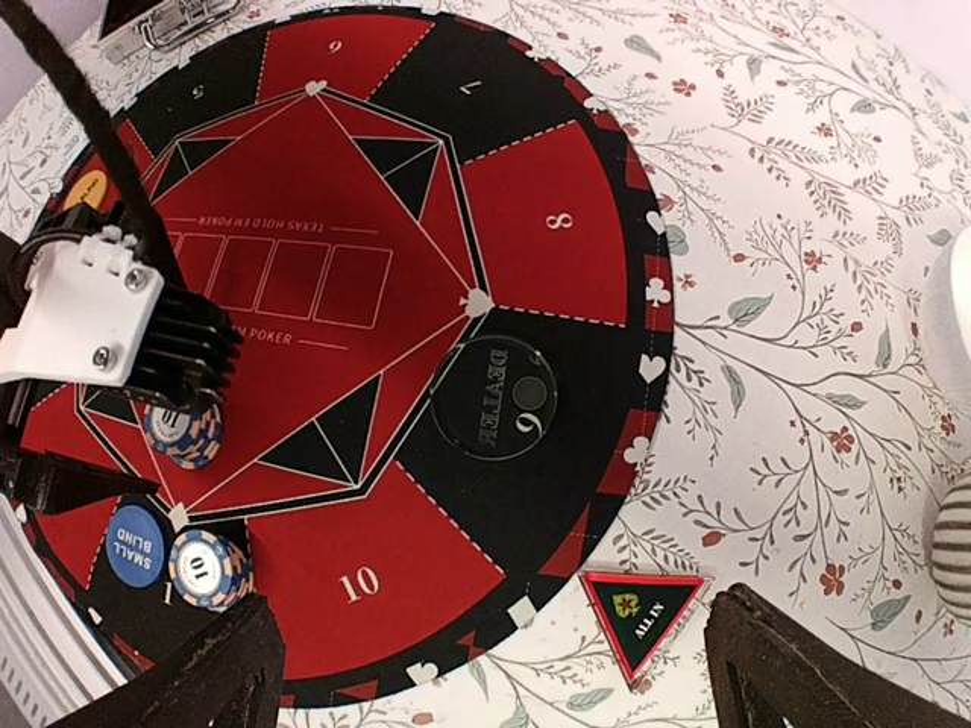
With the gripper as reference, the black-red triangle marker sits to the right.
